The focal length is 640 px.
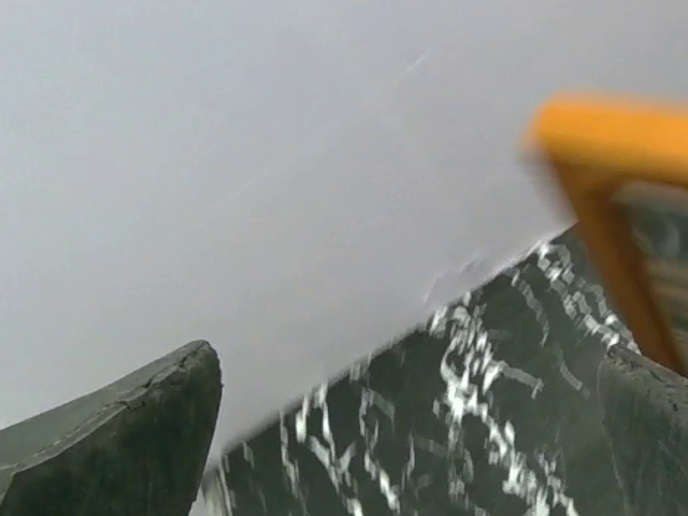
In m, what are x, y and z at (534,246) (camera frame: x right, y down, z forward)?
(0.178, -0.011, 0.577)

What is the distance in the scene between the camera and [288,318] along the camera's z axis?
0.550 metres

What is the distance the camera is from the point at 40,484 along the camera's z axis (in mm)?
83

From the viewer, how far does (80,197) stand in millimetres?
419

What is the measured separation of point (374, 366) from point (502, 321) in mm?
129

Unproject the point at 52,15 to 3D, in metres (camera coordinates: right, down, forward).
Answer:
(-0.149, -0.125, 0.350)

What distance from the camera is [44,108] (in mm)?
378

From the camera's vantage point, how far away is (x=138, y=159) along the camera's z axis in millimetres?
414

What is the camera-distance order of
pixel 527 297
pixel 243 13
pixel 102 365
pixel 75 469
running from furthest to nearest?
pixel 527 297, pixel 102 365, pixel 243 13, pixel 75 469

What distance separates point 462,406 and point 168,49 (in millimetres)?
352

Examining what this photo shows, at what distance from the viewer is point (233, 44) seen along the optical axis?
1.255ft

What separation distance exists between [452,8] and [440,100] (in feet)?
0.216

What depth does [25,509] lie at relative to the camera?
7.9cm

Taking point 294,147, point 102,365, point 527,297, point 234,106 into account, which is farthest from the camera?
point 527,297

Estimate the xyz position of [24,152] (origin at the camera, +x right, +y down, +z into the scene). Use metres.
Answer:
(-0.183, -0.061, 0.391)

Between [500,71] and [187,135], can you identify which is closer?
[187,135]

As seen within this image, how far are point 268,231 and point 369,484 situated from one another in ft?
0.766

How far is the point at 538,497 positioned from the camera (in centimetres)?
46.0

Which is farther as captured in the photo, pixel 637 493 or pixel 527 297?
pixel 527 297

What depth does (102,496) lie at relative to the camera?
9.7 centimetres

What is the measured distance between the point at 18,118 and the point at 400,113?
233 mm

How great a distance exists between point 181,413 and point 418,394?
0.452m

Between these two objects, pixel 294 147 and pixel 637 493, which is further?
pixel 294 147
